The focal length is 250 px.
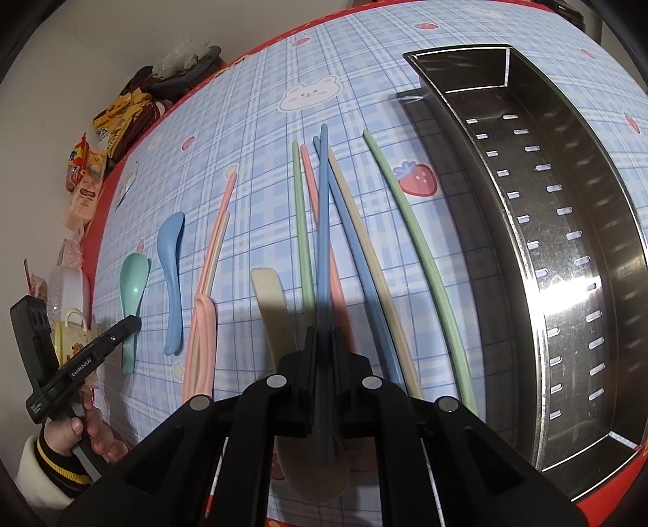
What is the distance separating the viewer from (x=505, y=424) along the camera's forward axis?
0.084 meters

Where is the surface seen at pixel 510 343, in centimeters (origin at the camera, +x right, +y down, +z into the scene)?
(9.5, 3.7, 9.6)

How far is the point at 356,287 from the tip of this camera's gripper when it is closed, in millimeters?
33

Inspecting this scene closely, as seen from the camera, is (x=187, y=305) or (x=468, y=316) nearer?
(x=468, y=316)

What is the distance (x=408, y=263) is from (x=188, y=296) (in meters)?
0.179

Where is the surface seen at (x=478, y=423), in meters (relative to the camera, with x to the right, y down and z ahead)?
(0.046, 0.046, 0.053)

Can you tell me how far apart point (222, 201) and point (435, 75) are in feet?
0.660

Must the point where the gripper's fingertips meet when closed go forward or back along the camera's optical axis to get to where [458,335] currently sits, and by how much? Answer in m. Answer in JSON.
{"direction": "back", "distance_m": 0.022}

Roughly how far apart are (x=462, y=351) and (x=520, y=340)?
0.031 metres

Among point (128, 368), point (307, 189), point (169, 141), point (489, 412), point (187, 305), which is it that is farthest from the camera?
point (169, 141)

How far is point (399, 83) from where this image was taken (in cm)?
16.1

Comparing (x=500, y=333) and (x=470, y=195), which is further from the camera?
(x=470, y=195)

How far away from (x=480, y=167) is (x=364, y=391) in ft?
0.333

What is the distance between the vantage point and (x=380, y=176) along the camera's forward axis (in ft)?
0.485

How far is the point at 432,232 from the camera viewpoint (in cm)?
12.6

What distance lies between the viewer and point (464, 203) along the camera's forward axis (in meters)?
0.122

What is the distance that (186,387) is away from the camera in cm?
16.7

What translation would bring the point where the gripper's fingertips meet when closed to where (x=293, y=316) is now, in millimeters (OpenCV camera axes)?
(-19, -8, 20)

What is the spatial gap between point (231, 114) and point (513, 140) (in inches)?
11.64

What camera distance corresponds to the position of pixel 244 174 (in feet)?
0.659

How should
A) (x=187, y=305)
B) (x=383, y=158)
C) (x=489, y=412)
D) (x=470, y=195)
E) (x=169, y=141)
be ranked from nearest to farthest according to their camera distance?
(x=489, y=412)
(x=470, y=195)
(x=383, y=158)
(x=187, y=305)
(x=169, y=141)

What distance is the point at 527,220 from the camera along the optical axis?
0.103 m

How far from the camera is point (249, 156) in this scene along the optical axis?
20.6 centimetres

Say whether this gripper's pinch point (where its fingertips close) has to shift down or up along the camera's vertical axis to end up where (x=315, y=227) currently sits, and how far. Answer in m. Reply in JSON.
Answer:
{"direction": "up", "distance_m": 0.063}

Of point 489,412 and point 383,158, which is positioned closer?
point 489,412

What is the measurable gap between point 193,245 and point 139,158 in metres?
0.378

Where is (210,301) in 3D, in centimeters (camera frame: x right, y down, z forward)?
(-8.1, 2.3, 16.8)
